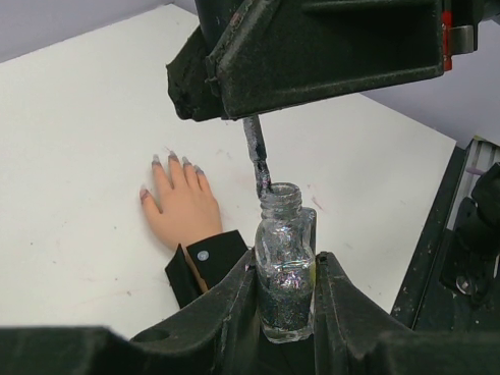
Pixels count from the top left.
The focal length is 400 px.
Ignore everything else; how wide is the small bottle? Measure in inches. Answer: 0.7 inches
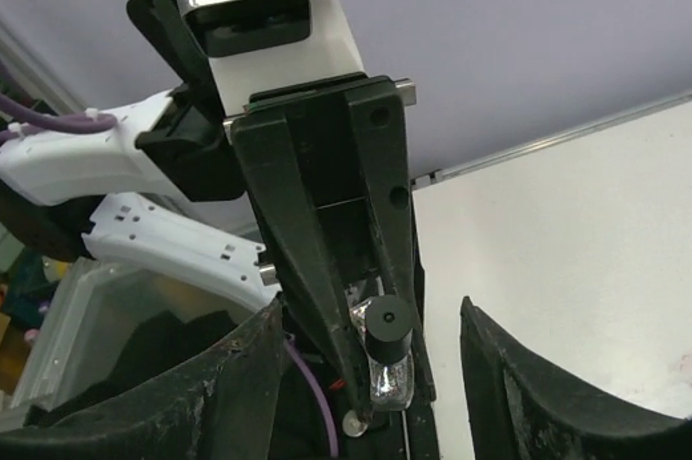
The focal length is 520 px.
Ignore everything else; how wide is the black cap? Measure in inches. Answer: 0.6 inches
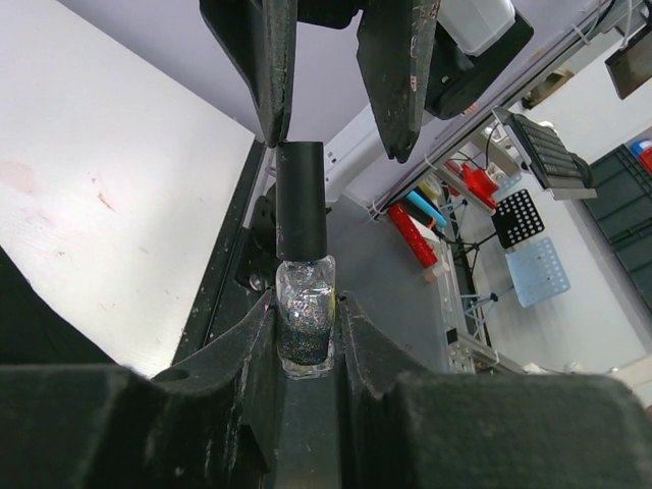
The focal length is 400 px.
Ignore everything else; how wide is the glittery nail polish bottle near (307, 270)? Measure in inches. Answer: 0.6 inches
